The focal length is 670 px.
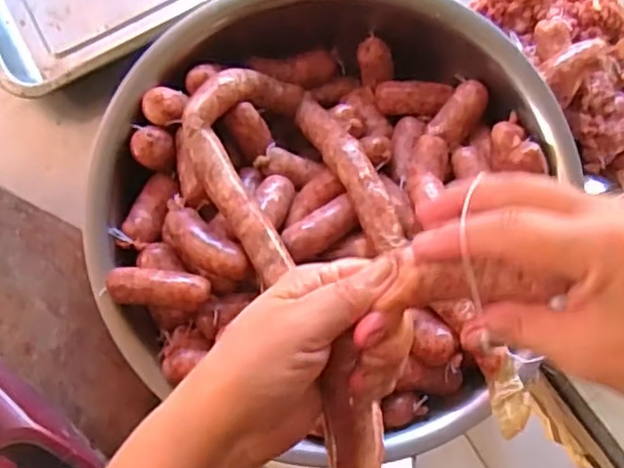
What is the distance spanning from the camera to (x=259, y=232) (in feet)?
1.58

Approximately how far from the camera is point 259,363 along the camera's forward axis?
0.29 m

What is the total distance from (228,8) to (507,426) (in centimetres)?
38.0

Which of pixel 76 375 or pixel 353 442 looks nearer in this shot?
pixel 353 442

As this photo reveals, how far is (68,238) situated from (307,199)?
19.4 cm

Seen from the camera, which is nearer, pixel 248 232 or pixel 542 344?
pixel 542 344

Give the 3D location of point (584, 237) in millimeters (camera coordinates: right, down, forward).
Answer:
(105, 1, 252)

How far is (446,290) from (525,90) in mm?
283

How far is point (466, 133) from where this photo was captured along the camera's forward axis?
1.823ft

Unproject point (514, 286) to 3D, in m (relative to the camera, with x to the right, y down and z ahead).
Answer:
(0.089, 0.023, 0.286)

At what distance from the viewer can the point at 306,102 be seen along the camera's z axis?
56.8 centimetres

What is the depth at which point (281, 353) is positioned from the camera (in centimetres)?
29.4

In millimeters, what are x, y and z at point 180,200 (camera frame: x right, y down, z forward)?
(-101, -26, 519)

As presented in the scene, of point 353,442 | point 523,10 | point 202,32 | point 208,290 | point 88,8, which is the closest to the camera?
point 353,442

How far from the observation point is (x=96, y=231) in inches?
20.08

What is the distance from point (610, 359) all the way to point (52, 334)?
1.384 ft

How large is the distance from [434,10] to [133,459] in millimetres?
407

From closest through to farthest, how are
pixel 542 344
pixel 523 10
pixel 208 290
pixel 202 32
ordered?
pixel 542 344 → pixel 208 290 → pixel 202 32 → pixel 523 10

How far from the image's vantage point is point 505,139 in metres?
0.53

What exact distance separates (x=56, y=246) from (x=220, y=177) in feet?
0.50

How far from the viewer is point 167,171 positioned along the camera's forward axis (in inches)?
21.44

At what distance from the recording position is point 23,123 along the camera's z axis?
65.1 centimetres

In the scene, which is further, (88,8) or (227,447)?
(88,8)
